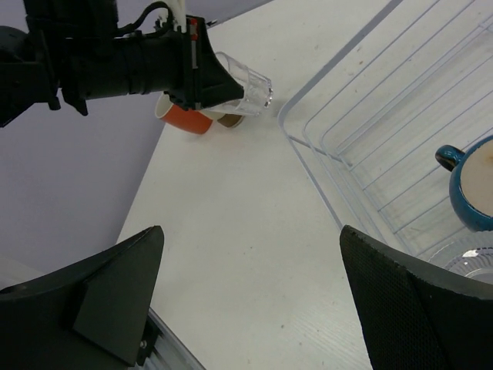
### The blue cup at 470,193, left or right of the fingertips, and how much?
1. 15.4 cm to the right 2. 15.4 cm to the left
1

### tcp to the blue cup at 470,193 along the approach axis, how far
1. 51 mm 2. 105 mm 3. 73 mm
1

